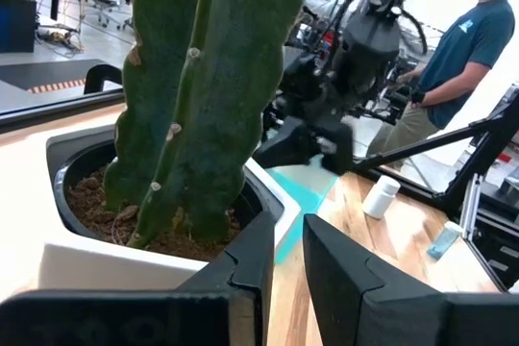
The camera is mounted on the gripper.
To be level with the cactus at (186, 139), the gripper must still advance 38 mm.
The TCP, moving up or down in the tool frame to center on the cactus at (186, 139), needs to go 23 mm up.
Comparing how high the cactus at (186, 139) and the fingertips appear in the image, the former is higher.
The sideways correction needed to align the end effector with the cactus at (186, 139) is 44 mm left.
